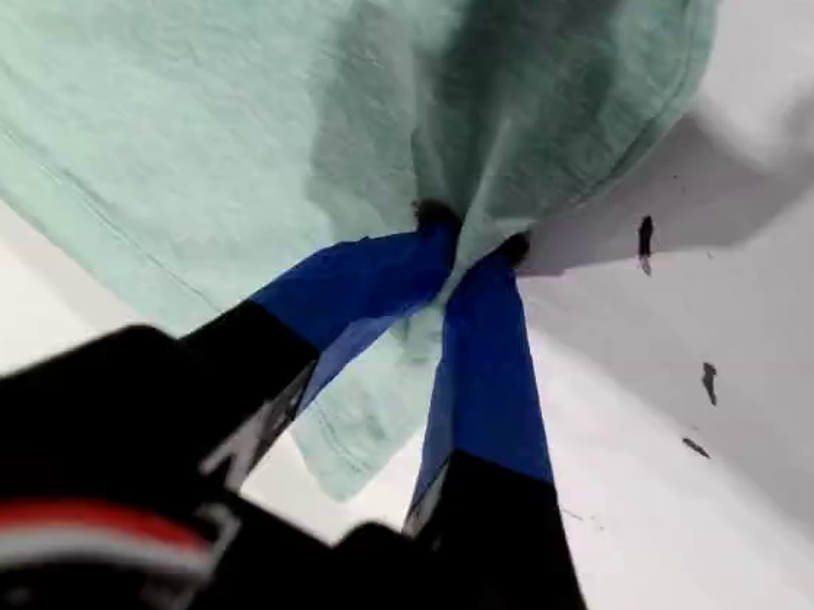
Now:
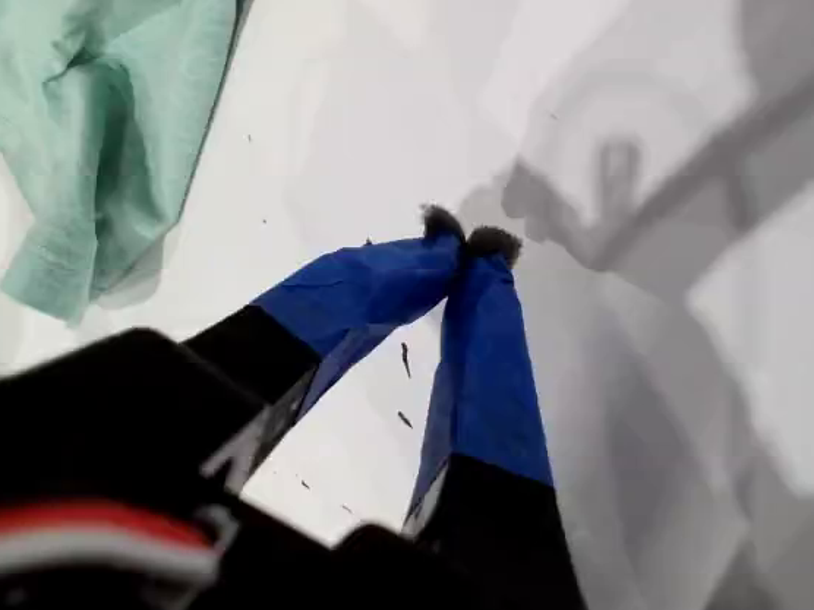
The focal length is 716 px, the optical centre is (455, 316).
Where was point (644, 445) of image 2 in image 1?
out of view
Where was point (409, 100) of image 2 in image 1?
[749, 48]
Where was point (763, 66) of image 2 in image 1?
out of view
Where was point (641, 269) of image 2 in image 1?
out of view
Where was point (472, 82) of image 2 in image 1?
out of view
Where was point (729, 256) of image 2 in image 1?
out of view
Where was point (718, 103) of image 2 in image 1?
out of view
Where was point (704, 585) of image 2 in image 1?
out of view
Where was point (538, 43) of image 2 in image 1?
out of view
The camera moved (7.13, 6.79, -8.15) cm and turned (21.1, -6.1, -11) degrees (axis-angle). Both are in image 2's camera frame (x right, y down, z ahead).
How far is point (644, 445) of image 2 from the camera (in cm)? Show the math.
In image 1: out of view, so can't triangulate
Depth by eye ≈ 16.4 cm
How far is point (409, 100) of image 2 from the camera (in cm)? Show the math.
In image 1: (749, 48)
Lens distortion: small
With the camera's turn undone = (749, 48) rotated by (-21.1, 6.1, 11) degrees = (846, 383)
Disparity in x = 846 - 409 = 437 px
Pixels from centre = 846 - 455 = 391 px
Depth = (focal length · move right - pixels from centre · move ahead) / disparity = (716 · 7.13 - 391 · (-8.15)) / 437 = (5105.08 - (-3186.65)) / 437 = 8291.73 / 437 = 19.0 cm
